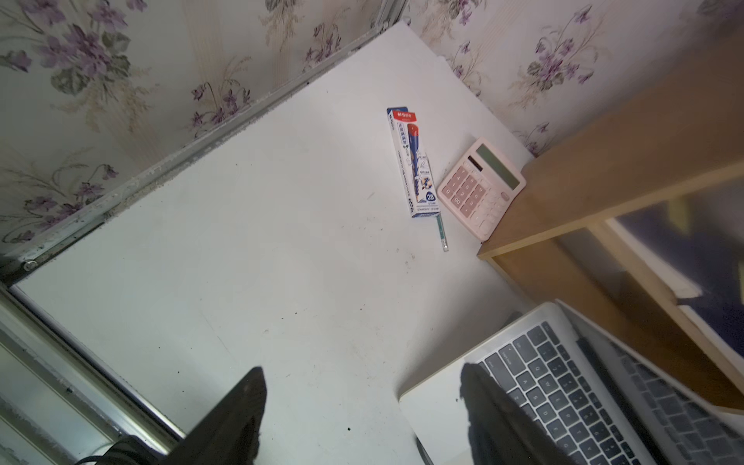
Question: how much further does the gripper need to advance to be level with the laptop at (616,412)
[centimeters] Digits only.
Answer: 10.6

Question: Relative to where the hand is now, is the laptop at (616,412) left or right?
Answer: right

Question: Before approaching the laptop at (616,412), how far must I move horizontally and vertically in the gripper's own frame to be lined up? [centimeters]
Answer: right by 27.1 / down by 20.7

